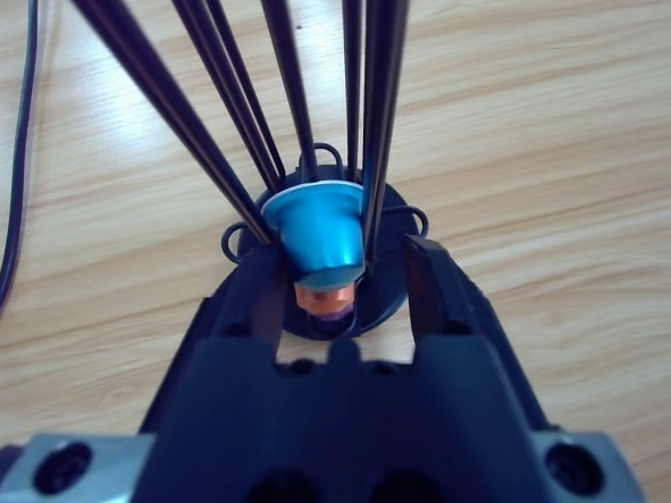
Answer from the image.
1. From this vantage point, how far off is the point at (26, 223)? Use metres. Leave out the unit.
0.231
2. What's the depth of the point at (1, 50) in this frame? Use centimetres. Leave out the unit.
28.3
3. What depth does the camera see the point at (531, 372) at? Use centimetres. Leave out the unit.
18.1
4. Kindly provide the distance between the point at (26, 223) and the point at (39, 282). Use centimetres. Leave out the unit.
4.5
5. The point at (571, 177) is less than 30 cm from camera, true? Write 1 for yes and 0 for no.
1
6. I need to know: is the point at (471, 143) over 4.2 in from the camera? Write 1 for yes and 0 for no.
1
